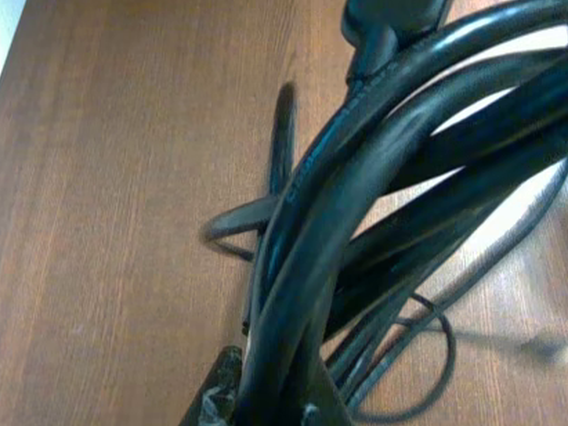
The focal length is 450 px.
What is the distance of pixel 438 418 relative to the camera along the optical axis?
0.37 meters

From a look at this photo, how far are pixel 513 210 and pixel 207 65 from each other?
388 mm

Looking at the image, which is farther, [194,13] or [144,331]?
[194,13]

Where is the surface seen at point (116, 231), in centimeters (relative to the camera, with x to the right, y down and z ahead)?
(-18.3, 2.0, 48.8)

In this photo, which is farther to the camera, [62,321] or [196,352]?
[62,321]

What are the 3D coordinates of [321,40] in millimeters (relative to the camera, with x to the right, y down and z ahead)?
(46, -211, 550)

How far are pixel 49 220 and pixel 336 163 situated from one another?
511mm

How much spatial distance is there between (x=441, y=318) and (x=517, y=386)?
0.256 feet

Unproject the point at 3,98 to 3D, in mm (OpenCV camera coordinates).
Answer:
(-382, -155, 601)

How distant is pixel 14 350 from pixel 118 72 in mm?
356

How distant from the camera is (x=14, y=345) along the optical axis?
45.4 centimetres

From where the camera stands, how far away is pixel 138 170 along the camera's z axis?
516mm

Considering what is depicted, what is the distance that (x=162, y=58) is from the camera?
0.58 metres

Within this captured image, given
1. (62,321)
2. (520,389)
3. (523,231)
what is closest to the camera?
(520,389)

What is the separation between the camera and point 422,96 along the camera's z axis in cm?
8.1

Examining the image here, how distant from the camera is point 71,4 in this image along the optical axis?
25.88 inches

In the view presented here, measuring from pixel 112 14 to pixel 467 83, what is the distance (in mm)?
670

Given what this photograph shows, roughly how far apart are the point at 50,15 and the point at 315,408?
2.478 feet

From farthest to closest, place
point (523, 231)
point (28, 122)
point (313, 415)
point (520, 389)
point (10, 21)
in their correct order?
1. point (10, 21)
2. point (28, 122)
3. point (523, 231)
4. point (520, 389)
5. point (313, 415)

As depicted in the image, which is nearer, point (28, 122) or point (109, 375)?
point (109, 375)

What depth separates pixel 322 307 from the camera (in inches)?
3.14

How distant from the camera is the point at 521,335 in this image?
15.12 inches

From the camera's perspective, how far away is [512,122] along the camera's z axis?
7.6 centimetres
